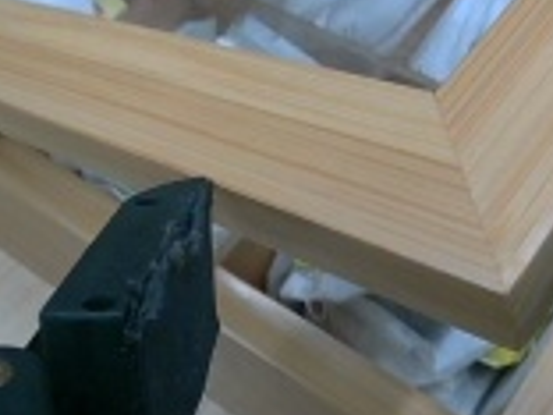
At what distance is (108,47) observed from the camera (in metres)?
0.164

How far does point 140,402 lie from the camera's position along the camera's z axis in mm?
77

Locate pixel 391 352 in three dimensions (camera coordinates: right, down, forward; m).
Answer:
(0.025, 0.031, 0.161)

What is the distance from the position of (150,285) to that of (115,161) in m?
0.064

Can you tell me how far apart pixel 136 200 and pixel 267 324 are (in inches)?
2.43

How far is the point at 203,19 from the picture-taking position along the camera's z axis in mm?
217

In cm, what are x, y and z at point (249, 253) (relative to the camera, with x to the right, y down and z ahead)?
(-0.6, 1.1, 17.8)

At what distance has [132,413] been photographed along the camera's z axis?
3.05 inches

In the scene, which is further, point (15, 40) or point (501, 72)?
point (15, 40)

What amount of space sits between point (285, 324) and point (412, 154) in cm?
6.1

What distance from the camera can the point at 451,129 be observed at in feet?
0.352

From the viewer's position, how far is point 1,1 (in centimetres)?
18.9

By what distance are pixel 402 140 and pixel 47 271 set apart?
0.160 m

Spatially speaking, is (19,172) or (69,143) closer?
(69,143)

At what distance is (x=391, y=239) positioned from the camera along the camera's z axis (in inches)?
3.85

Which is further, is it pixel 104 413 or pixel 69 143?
pixel 69 143

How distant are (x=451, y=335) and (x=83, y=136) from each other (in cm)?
8.5

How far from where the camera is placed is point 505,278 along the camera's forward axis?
0.291ft

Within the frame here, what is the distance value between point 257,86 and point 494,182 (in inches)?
1.99

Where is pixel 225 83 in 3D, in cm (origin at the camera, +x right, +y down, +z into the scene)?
(-0.9, -2.2, 13.8)

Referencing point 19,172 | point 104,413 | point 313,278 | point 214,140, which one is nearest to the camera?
point 104,413

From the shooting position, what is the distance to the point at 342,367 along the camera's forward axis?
14.9 cm

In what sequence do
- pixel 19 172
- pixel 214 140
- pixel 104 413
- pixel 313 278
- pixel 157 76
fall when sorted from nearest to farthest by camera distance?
pixel 104 413, pixel 214 140, pixel 157 76, pixel 313 278, pixel 19 172
